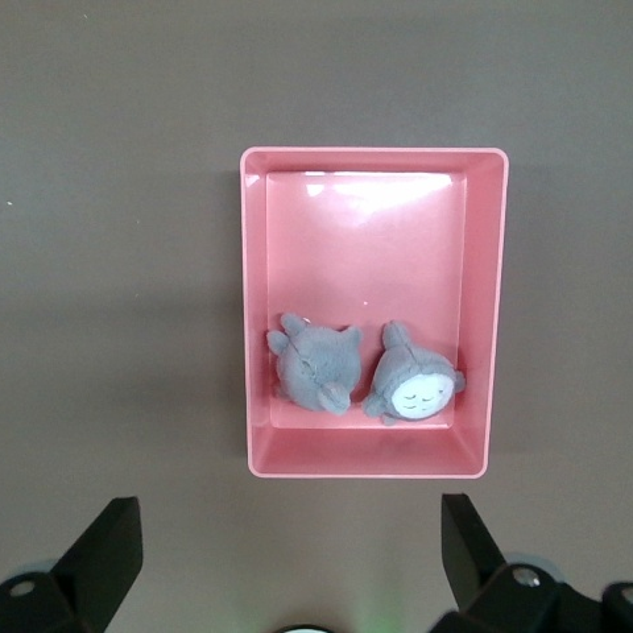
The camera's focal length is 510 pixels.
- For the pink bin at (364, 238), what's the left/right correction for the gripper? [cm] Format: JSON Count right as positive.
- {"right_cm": 5.9}
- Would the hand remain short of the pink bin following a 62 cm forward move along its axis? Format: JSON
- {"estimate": false}
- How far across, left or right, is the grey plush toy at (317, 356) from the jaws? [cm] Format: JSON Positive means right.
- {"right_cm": 0.6}
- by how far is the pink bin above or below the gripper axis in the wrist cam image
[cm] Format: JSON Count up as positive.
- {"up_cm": 10.1}
